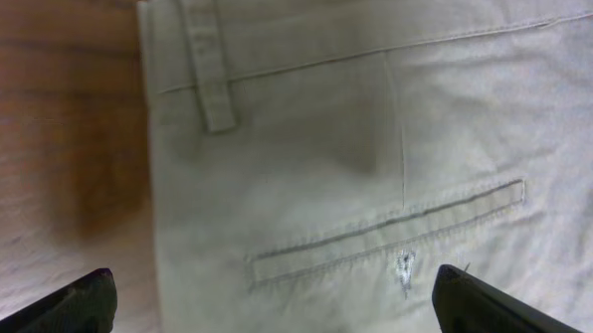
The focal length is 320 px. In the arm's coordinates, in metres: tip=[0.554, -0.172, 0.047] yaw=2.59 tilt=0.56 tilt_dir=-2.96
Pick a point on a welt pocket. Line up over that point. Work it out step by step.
Welt pocket: pixel (265, 269)
Spot straight below the gripper: (225, 250)
Offset right in the picture ≈ 0.016 m
Offset up in the picture ≈ -0.009 m
Picture right, in the arm's axes = (cos(yaw), sin(yaw)) = (cos(2.59), sin(2.59)) = (-0.852, 0.524)
Picture up, in the arm's axes = (-sin(yaw), cos(yaw)) = (-0.524, -0.852)
Move = offset right × picture right + offset up × picture up = 0.016 × (-0.852, 0.524) + (-0.009) × (-0.524, -0.852) = (-0.009, 0.016) m
New position = tip + move = (0.554, -0.172) + (-0.009, 0.016) = (0.545, -0.156) m
Distance to move = √((-0.009)² + 0.016²) = 0.018 m
Lined up before the move (within 0.02 m)? 0.018 < 0.02, so yes
